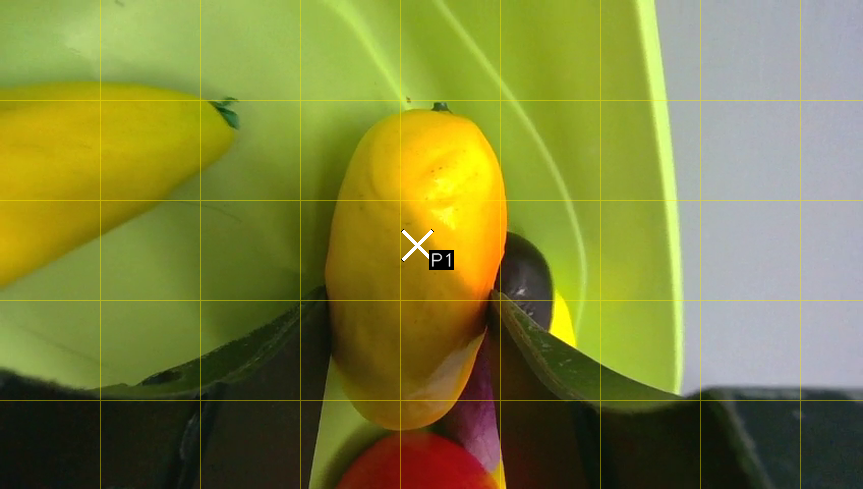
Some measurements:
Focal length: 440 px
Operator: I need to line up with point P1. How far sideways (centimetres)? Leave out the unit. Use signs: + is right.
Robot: 0.3
